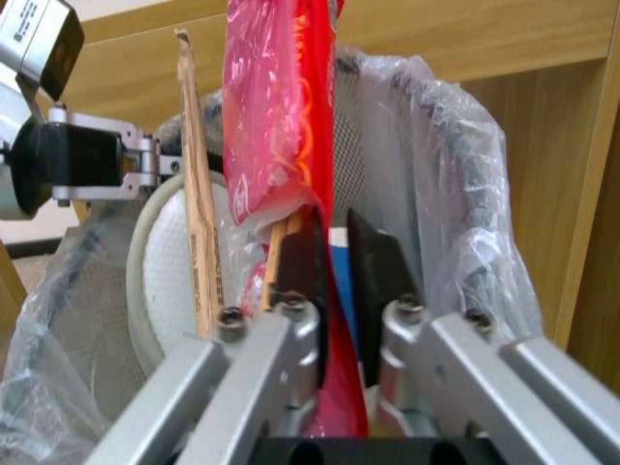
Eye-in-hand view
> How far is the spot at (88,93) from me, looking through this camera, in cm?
about 31.9 cm
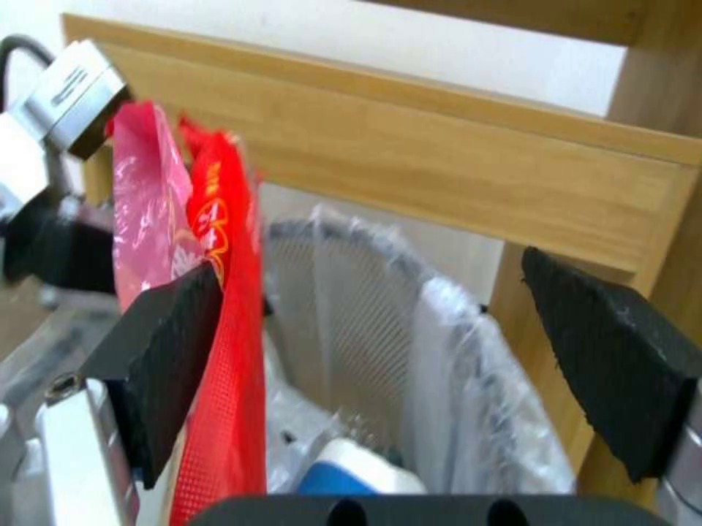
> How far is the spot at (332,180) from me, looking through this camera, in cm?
about 30.6 cm
